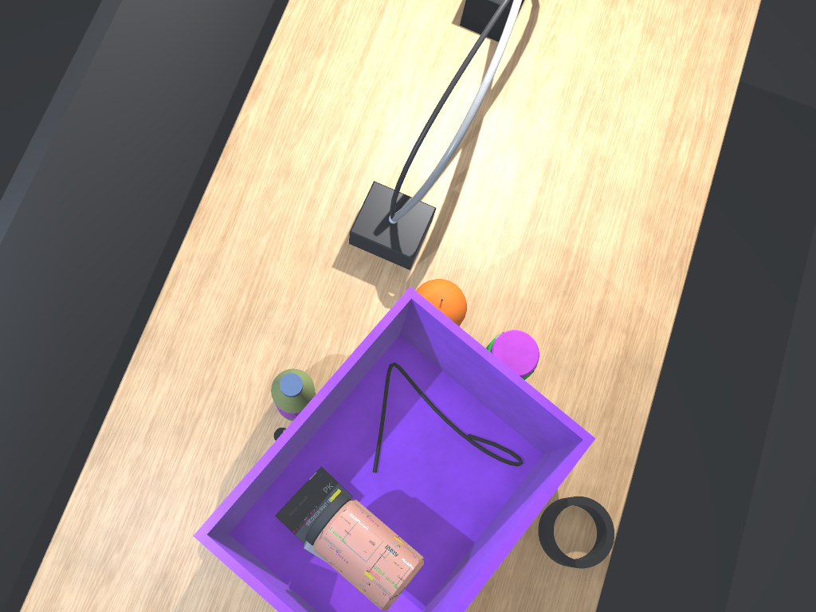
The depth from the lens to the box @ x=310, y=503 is 1.2 meters.
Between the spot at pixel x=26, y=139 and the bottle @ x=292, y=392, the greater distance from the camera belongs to the spot at pixel x=26, y=139.
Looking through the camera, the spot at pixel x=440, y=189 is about 1.4 meters away.
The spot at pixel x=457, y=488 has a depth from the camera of 1.3 meters.
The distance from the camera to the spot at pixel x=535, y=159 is 1.4 meters.
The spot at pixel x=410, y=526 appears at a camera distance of 1.3 meters.
